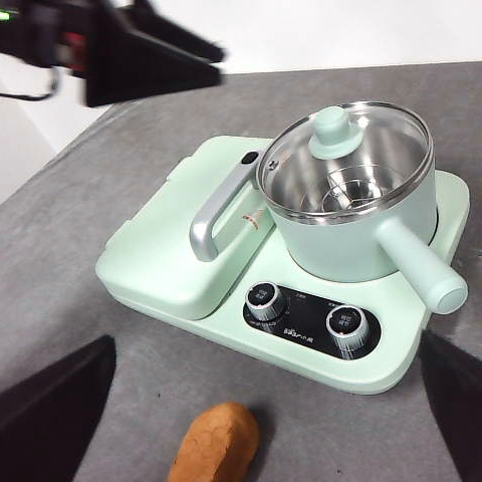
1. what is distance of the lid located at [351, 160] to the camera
41.1 centimetres
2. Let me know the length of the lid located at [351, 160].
15.0 centimetres
